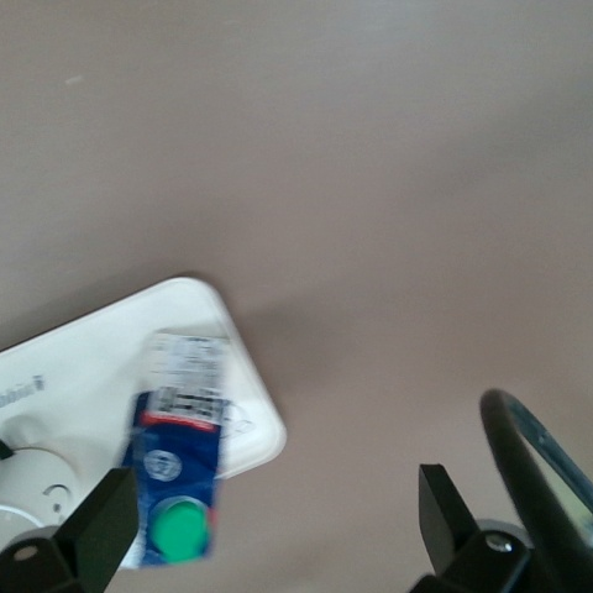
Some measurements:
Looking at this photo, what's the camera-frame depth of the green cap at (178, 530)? 31 cm.
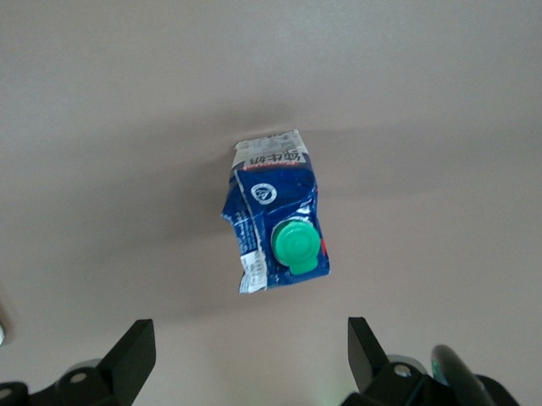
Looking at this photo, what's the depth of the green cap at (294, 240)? 22 cm.
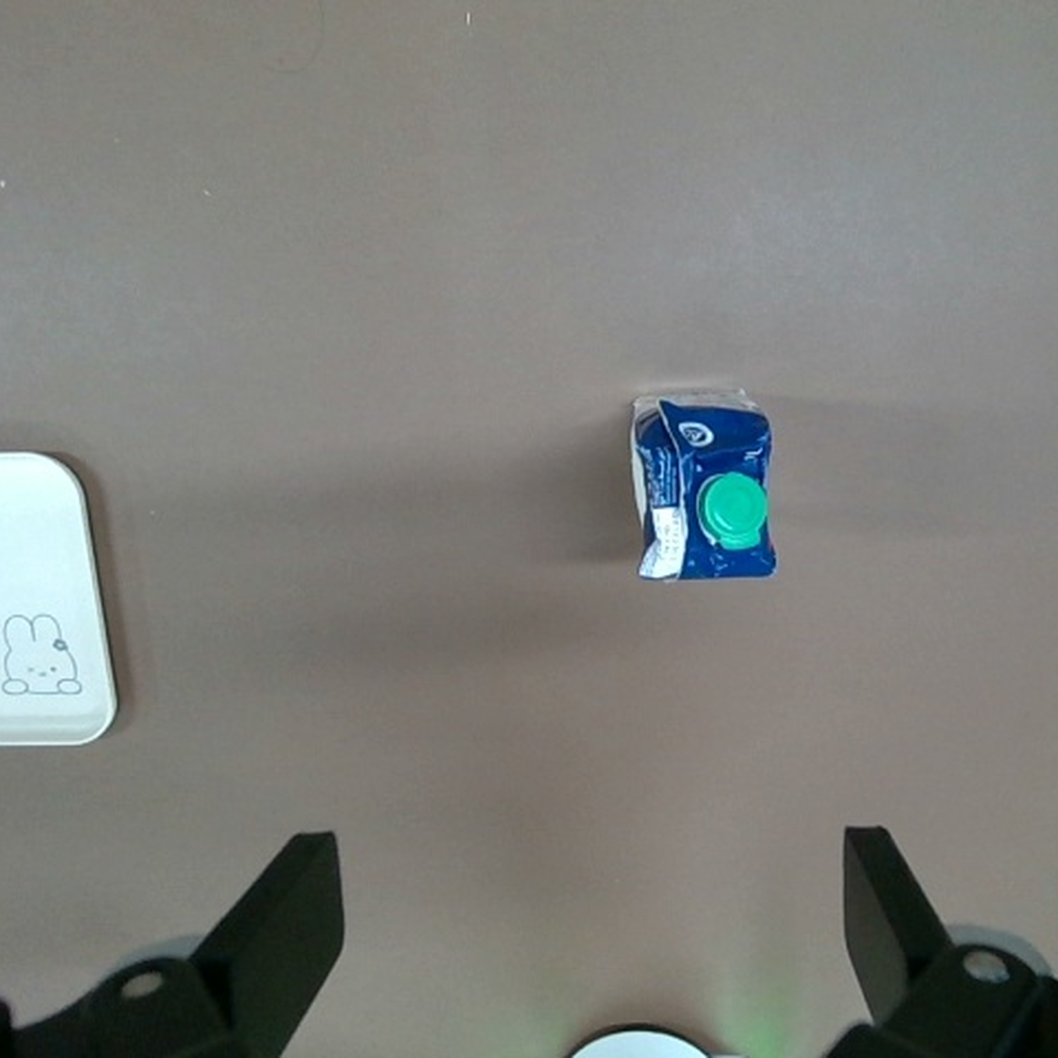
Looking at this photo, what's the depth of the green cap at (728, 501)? 40 cm.
